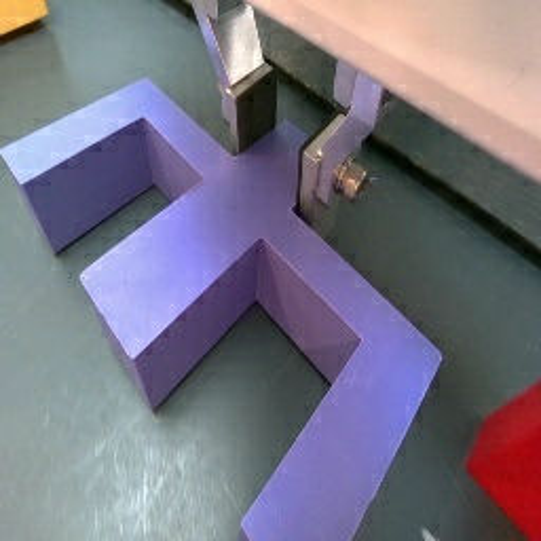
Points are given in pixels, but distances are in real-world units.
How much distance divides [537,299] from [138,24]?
0.28 m

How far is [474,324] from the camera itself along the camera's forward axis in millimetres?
145

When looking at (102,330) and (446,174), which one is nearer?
(102,330)

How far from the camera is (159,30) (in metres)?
0.24

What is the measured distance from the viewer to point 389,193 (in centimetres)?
17.9

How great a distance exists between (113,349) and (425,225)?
15.4cm

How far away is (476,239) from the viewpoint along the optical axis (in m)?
0.17

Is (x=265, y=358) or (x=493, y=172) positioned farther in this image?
(x=493, y=172)

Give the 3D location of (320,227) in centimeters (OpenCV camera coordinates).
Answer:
(2.3, -1.3, 13.8)

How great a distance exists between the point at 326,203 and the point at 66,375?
0.352ft

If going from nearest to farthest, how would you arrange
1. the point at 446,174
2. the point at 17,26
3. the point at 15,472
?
the point at 15,472, the point at 446,174, the point at 17,26

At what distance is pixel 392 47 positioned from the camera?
6.7 cm

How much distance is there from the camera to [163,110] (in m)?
0.15

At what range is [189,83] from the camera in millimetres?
210

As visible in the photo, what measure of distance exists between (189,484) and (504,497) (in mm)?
104

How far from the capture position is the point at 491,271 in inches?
6.29

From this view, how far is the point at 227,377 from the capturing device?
0.410ft

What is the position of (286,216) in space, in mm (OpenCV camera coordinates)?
(8, -15, 126)

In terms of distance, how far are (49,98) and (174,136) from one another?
10.6 centimetres

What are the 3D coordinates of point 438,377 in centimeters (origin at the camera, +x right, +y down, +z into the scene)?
(7.0, 3.2, 13.2)

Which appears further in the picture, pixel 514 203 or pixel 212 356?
pixel 514 203

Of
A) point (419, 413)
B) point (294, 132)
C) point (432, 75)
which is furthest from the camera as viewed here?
point (294, 132)

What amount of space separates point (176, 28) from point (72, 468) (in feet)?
0.74
